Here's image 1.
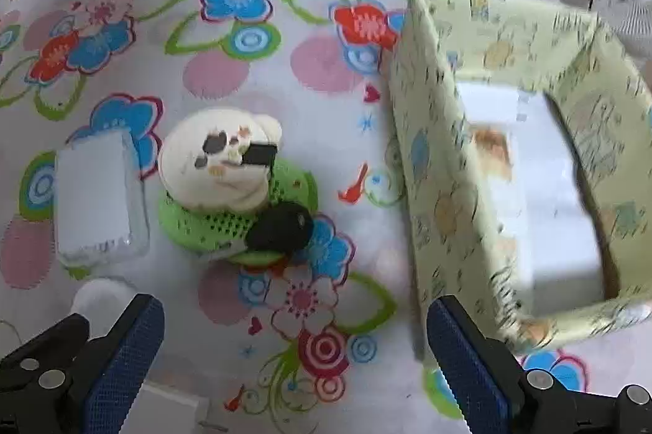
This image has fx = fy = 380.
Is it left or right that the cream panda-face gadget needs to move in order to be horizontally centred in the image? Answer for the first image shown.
right
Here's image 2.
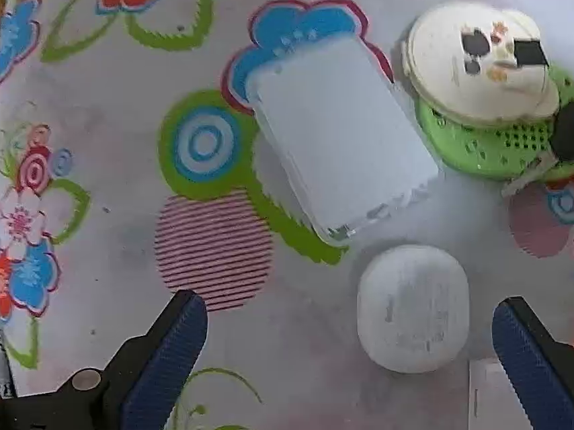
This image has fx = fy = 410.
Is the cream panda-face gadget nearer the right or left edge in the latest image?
right
